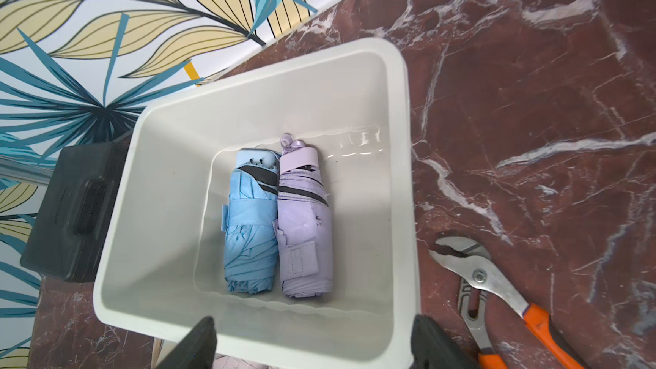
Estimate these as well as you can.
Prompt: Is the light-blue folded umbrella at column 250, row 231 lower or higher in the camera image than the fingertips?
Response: higher

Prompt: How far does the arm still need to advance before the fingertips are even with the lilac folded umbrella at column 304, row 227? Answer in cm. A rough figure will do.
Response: about 17 cm

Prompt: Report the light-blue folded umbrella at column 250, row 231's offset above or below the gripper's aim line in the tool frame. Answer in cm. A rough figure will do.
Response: 10 cm down

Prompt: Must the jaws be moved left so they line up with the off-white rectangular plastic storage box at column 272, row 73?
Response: yes

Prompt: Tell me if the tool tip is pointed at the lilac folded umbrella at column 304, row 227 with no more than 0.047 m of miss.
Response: no

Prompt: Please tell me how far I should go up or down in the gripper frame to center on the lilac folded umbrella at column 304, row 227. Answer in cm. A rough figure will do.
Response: 8 cm down

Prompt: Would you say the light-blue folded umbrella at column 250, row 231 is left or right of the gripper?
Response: left

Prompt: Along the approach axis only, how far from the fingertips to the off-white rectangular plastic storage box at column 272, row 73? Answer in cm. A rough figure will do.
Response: about 18 cm

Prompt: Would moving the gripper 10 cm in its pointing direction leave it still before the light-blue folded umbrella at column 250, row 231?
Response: yes

